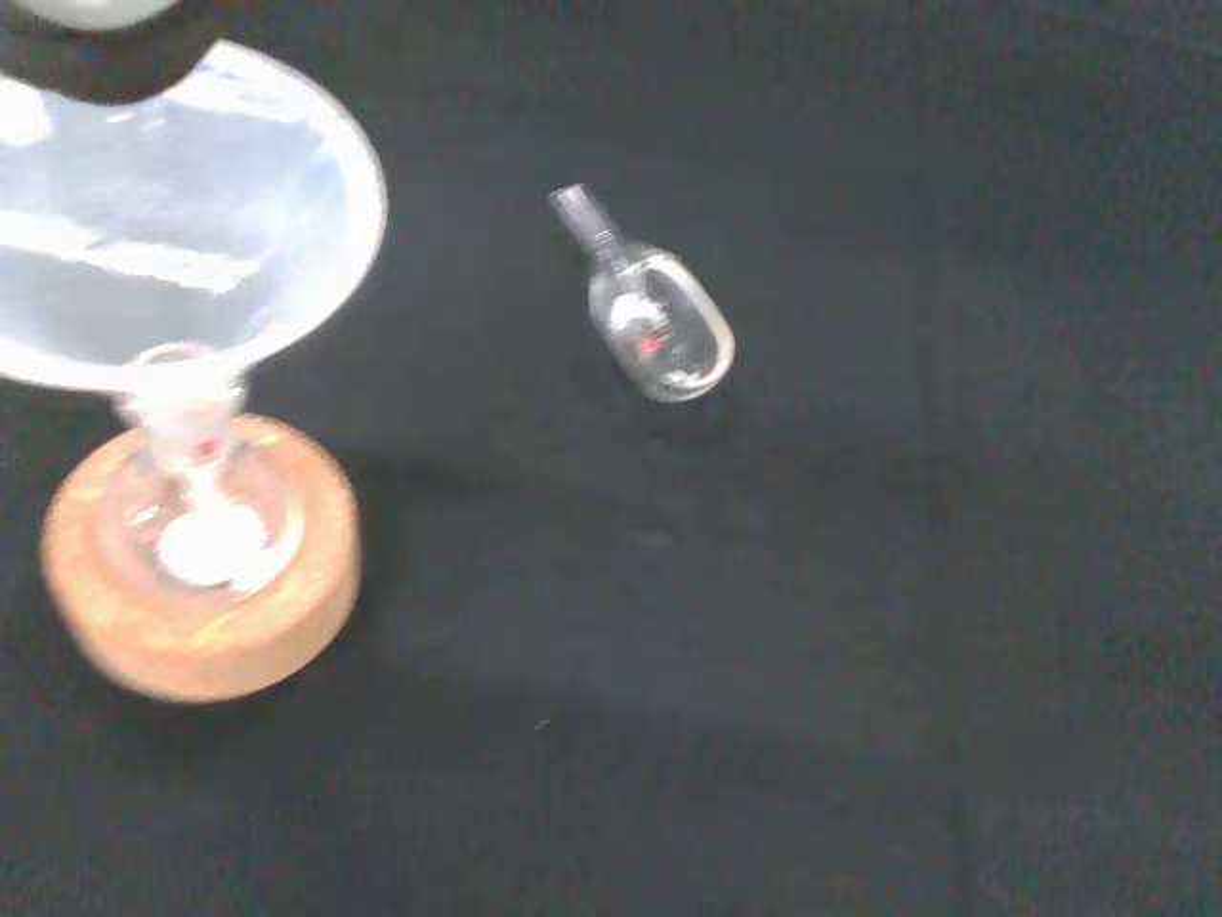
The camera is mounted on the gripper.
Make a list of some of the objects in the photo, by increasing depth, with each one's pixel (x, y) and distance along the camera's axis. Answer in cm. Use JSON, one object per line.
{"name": "clear glass flask", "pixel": [199, 514], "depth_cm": 30.8}
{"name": "round wooden stand", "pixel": [264, 639], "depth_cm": 31.2}
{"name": "clear glass flask", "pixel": [665, 331], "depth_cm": 42.2}

